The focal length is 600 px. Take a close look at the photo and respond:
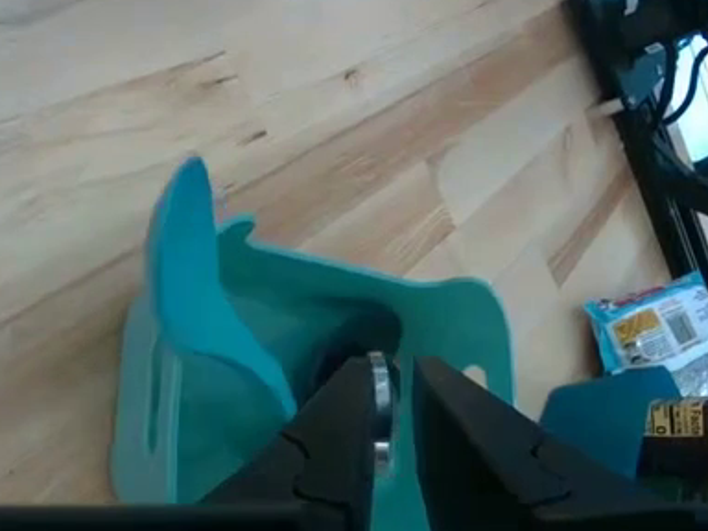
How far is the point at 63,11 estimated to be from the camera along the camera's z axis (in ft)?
0.673

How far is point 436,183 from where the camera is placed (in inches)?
13.46

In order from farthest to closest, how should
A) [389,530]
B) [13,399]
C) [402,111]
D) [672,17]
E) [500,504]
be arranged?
1. [672,17]
2. [402,111]
3. [389,530]
4. [13,399]
5. [500,504]

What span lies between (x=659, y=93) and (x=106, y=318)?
1.754 feet

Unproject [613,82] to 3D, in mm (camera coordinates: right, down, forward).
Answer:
(229, -162, 532)

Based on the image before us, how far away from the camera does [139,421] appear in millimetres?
169

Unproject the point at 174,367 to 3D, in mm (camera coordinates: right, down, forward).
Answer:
(-44, 25, 145)

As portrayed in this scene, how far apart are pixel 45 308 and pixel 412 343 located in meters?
0.152

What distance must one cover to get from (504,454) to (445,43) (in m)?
0.349

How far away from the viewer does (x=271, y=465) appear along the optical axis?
65 millimetres

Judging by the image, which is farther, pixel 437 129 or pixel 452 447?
pixel 437 129

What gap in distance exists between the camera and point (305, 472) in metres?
0.063

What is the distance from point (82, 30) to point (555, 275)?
33.2cm

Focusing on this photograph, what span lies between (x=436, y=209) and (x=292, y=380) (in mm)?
150

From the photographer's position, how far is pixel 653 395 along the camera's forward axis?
344mm

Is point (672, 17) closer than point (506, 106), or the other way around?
point (506, 106)

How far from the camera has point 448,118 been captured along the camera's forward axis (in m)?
0.363

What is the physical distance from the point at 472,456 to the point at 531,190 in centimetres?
37.4

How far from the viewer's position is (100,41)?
21.3 centimetres

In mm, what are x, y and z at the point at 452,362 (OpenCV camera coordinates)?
(43, 43, 262)

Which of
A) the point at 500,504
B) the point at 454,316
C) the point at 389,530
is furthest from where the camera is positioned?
the point at 454,316

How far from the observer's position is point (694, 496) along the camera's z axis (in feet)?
1.034

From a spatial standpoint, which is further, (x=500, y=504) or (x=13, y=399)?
(x=13, y=399)
